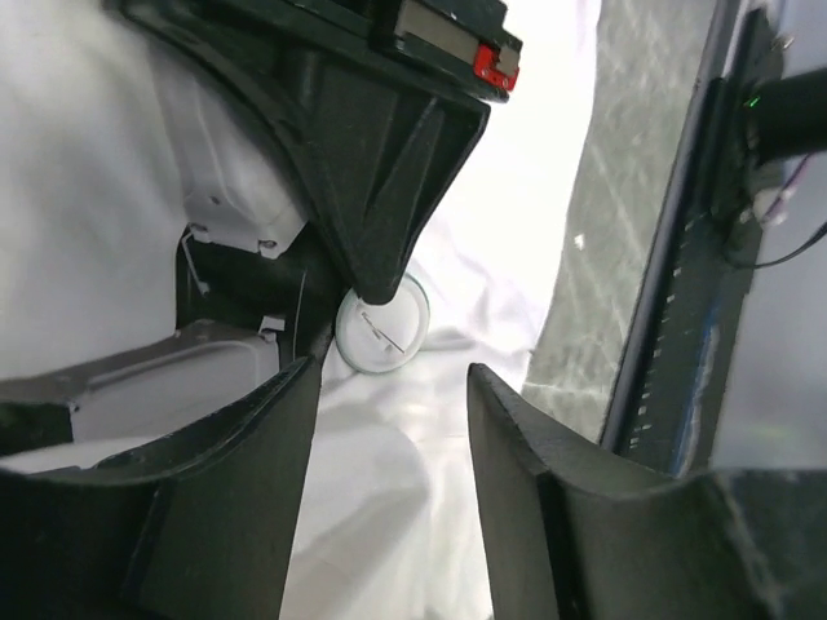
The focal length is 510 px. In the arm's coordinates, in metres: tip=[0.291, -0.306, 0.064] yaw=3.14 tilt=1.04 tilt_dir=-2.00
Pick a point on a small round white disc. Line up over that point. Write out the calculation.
Small round white disc: at (380, 339)
Going straight down, the gripper lands at: (317, 361)
Offset right in the picture ≈ 0.026 m
Offset up in the picture ≈ 0.008 m
Picture right, in the arm's axes = (cos(yaw), sin(yaw)) = (cos(3.14), sin(3.14)) = (-1.000, 0.002)
Picture up, in the arm's axes = (-sin(yaw), cos(yaw)) = (-0.002, -1.000)
Move = offset right × picture right + offset up × picture up = 0.026 × (-1.000, 0.002) + 0.008 × (-0.002, -1.000) = (-0.026, -0.008) m
New position = tip + move = (0.291, -0.306) + (-0.026, -0.008) = (0.265, -0.314) m
Distance to move = √((-0.026)² + (-0.008)²) = 0.027 m
Lined up before the move (within 0.02 m)? 0.027 ≥ 0.02, so no
